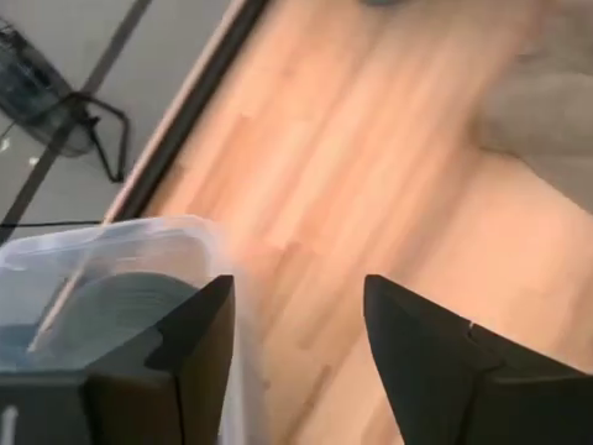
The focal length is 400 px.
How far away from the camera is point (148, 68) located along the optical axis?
4.877 feet

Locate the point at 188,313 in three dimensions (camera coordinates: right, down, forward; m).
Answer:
(-0.022, 0.018, 0.079)

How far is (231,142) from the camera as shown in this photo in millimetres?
419

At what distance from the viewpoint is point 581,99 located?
313mm

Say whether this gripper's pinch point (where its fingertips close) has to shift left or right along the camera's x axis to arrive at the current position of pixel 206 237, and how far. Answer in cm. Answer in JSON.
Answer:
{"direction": "left", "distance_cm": 5.7}

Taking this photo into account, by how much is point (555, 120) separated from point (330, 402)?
0.29 m

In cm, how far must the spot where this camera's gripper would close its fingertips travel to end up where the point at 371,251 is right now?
27.1

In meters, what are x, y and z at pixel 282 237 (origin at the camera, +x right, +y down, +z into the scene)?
(-0.015, 0.015, 0.389)

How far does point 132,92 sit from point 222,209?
129.7 cm

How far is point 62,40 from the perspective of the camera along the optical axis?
160.1cm

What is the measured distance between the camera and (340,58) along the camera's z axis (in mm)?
418

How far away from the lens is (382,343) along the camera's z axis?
0.10 meters

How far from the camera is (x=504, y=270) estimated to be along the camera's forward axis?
0.35 meters

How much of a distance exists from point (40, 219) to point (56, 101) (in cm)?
49.3

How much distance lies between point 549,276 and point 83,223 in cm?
142.8

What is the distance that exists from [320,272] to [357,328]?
2.34 inches

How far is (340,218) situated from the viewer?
38.4 centimetres

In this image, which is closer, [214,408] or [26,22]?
[214,408]

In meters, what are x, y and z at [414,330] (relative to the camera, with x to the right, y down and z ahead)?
(0.023, 0.021, 0.079)

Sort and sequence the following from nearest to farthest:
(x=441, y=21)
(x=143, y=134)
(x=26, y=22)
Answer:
(x=441, y=21), (x=143, y=134), (x=26, y=22)

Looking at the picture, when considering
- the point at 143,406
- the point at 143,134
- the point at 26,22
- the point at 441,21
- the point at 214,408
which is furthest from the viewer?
the point at 26,22

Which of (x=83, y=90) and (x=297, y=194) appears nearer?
(x=297, y=194)

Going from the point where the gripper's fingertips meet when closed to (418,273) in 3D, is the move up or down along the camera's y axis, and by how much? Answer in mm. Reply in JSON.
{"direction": "down", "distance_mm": 25}

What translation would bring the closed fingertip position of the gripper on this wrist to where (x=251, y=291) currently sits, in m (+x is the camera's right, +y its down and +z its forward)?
(-0.045, 0.046, 0.274)

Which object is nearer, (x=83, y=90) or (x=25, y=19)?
(x=83, y=90)

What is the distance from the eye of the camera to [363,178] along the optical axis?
1.272 feet

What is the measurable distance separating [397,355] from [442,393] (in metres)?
0.02
